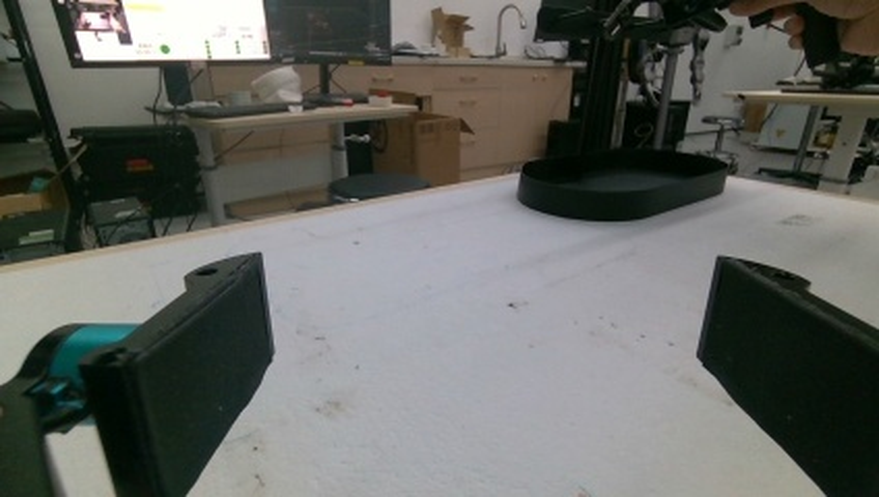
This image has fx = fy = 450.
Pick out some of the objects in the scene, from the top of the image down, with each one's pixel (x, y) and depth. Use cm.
1. cardboard box: [450, 30]; 319.1 cm
2. computer monitor: [94, 32]; 129.6 cm
3. computer monitor: [301, 32]; 176.1 cm
4. wooden desk: [853, 110]; 167.5 cm
5. cardboard box: [755, 114]; 403.8 cm
6. wooden desk: [334, 119]; 154.9 cm
7. black computer tower: [639, 119]; 362.2 cm
8. cardboard box: [423, 143]; 234.5 cm
9. black computer tower: [158, 166]; 238.7 cm
10. black oval tray: [614, 185]; 56.4 cm
11. black round stool: [359, 187]; 133.8 cm
12. cardboard box: [15, 197]; 189.3 cm
13. wooden desk: [465, 340]; 24.2 cm

